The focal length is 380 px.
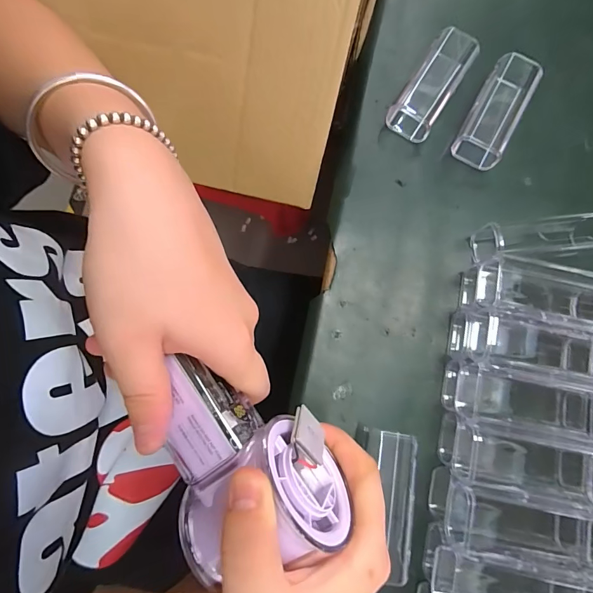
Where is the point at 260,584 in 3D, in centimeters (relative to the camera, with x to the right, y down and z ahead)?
(-1.2, 9.7, 12.7)

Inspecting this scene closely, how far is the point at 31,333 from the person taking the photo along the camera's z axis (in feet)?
0.653

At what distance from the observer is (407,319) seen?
12.67 inches

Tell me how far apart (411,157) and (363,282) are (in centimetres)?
12.7

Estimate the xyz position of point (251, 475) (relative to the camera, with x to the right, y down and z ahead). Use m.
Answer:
(-0.016, 0.066, 0.139)

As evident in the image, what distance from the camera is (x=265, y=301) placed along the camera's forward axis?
0.500 meters

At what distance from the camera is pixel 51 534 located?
20.9cm

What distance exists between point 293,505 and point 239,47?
329 millimetres

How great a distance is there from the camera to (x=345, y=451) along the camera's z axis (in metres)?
0.189

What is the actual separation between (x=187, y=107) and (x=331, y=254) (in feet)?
0.605

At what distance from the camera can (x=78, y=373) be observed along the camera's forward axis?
227 mm

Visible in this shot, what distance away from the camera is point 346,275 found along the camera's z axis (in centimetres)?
32.7

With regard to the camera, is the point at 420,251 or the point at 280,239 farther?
the point at 280,239

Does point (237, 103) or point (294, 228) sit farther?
point (294, 228)

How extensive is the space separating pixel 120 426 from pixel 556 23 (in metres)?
0.543

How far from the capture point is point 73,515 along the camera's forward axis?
0.746ft

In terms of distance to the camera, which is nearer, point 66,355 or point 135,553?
point 66,355

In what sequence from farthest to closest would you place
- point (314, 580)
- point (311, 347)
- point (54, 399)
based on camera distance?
point (311, 347) > point (54, 399) > point (314, 580)

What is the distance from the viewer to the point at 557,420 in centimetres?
27.8

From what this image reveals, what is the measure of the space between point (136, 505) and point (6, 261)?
0.706ft

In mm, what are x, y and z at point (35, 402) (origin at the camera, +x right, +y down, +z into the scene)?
(-137, 56, 199)

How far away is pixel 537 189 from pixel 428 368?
19.1cm

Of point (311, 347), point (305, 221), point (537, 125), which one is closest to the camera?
point (311, 347)
